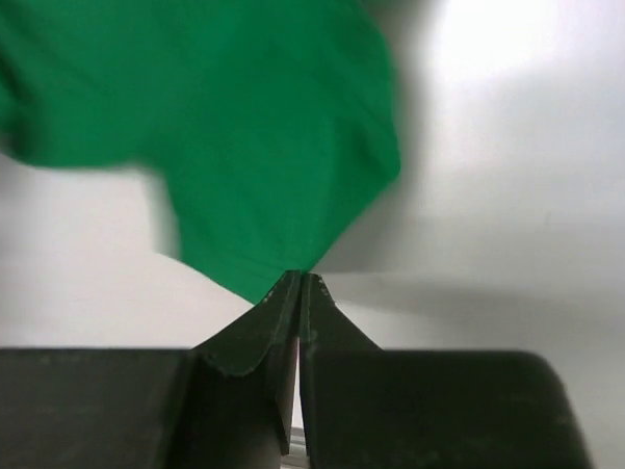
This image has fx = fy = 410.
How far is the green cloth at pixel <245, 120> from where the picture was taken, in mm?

204

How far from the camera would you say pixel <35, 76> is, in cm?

26.4

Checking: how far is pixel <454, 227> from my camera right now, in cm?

19.1

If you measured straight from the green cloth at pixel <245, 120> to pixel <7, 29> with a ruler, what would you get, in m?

0.194

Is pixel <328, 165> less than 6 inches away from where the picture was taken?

no

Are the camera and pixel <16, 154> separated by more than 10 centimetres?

yes

